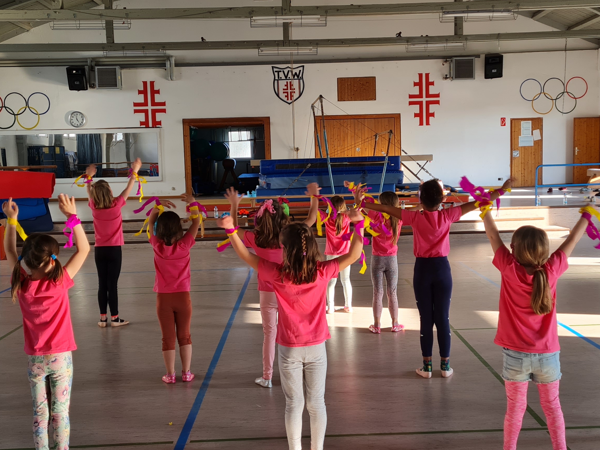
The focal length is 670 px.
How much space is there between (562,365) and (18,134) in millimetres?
16997

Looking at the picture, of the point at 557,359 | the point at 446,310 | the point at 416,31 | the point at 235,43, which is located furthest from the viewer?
the point at 416,31

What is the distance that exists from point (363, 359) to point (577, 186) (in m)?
14.8

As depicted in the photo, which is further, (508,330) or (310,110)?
(310,110)

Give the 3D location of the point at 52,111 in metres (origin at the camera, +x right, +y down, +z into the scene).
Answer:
(-6.71, -3.06, 18.20)

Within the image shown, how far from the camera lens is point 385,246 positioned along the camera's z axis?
217 inches

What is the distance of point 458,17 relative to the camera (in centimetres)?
1408

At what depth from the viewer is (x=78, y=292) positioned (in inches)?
319

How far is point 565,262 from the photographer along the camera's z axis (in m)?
3.04

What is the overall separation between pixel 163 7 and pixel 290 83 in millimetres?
3854

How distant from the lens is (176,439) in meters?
3.55

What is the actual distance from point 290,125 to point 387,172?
5.21 m

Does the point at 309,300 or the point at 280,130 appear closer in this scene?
the point at 309,300

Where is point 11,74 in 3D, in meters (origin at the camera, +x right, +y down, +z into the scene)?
(-7.81, -4.07, 18.16)

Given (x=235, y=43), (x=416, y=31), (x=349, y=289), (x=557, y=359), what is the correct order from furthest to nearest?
1. (x=416, y=31)
2. (x=235, y=43)
3. (x=349, y=289)
4. (x=557, y=359)

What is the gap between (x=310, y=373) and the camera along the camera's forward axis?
310 cm

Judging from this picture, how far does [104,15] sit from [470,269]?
737cm

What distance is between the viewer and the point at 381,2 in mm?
17786

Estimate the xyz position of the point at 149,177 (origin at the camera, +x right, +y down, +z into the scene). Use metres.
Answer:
(-4.18, -1.32, 18.54)

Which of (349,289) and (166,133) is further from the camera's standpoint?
(166,133)

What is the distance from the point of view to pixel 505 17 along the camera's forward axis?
12291 millimetres

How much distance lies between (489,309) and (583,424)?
3.05 metres

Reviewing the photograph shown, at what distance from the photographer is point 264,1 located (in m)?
17.8
